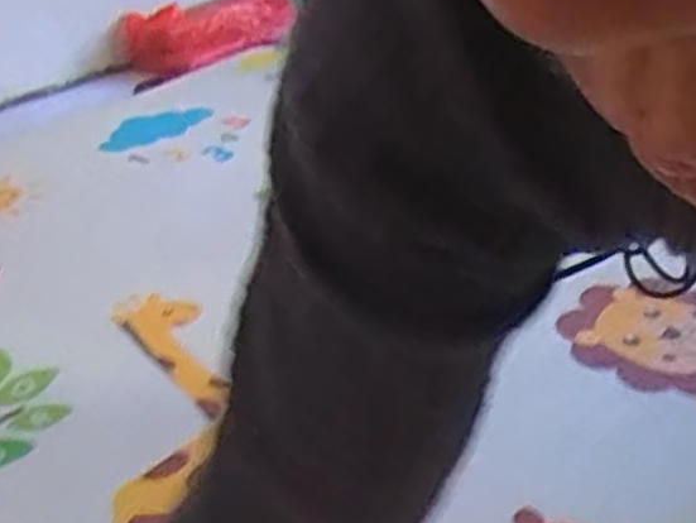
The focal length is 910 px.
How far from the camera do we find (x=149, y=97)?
4.648 feet

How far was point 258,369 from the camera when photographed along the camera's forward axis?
0.332 metres

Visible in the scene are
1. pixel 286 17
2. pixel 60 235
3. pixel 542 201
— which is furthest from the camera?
pixel 286 17

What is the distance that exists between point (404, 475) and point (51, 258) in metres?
0.841

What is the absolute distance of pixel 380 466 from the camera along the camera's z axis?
32.4 centimetres

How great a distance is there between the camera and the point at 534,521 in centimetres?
66.1

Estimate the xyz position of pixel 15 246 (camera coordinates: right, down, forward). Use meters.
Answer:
(-0.399, -0.017, 1.092)

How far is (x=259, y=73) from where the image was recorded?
1.474m

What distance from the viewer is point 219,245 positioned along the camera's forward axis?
1.162m

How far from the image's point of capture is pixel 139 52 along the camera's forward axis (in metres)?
1.515

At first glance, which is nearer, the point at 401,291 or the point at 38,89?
the point at 401,291

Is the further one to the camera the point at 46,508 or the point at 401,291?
the point at 46,508

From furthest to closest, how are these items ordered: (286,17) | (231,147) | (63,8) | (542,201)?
(286,17), (63,8), (231,147), (542,201)

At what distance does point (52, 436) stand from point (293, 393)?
0.525m

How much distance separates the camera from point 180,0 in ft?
5.249

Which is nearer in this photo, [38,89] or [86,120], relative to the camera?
[86,120]

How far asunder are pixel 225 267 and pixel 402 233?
0.871 meters

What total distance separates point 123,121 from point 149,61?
21.2 centimetres

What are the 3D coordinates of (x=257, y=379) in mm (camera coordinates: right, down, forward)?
(-33, 43, 331)

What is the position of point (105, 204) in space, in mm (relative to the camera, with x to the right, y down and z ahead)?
(-317, -75, 1190)

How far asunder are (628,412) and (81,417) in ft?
1.540

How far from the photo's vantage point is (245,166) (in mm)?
1254

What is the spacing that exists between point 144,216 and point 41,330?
0.275 m
